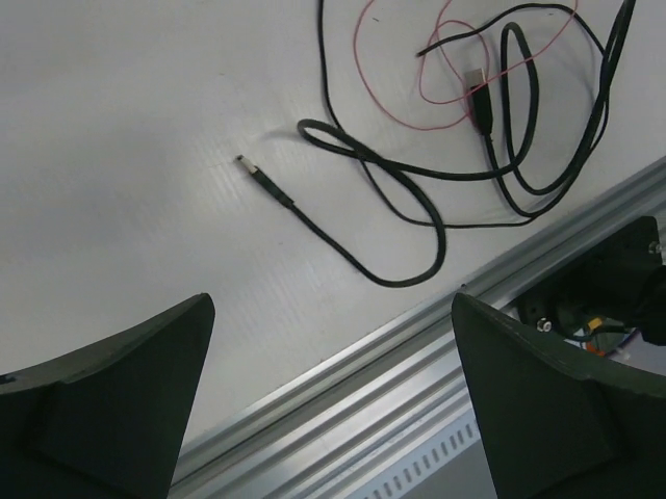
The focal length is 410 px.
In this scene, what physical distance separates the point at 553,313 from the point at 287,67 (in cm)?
34.0

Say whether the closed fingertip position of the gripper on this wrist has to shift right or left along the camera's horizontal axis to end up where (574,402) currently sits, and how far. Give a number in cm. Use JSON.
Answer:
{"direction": "right", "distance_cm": 4.5}

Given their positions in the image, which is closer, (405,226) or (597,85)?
(405,226)

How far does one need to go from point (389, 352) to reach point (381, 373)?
0.77 inches

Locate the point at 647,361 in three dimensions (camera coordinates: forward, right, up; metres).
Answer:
(0.489, 0.379, -0.128)

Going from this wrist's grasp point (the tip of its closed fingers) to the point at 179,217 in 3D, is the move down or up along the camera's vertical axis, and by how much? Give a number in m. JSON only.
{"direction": "up", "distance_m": 0.043}

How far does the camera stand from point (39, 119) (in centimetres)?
23.6

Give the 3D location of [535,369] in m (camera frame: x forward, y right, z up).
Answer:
(0.088, 0.043, -0.025)

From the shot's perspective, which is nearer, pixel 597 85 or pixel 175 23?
pixel 175 23

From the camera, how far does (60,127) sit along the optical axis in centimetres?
24.0

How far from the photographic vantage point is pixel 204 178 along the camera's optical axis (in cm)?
27.5

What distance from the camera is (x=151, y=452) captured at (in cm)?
10.1

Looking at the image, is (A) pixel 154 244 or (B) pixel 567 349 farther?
(A) pixel 154 244

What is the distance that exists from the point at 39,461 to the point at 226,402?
257 mm

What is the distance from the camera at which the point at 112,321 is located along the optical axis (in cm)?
26.8

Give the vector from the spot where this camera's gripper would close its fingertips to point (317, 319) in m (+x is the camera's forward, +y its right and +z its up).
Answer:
(0.174, -0.012, -0.033)

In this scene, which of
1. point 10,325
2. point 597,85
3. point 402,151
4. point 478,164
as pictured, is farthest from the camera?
point 597,85

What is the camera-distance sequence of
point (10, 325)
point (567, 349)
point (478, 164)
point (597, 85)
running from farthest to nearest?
point (597, 85) → point (478, 164) → point (10, 325) → point (567, 349)

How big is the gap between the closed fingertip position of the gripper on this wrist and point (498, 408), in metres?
0.066

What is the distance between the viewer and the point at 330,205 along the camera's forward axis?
311 millimetres

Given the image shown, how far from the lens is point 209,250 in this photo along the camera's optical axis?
0.931ft

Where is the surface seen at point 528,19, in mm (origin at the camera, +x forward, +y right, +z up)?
(349, 167, 205)

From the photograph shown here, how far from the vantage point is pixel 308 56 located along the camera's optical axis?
0.941 feet

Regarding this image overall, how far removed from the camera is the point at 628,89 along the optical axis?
0.407 metres

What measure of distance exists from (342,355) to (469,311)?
0.721 feet

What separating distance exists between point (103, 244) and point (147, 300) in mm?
46

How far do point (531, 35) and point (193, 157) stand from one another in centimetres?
30.6
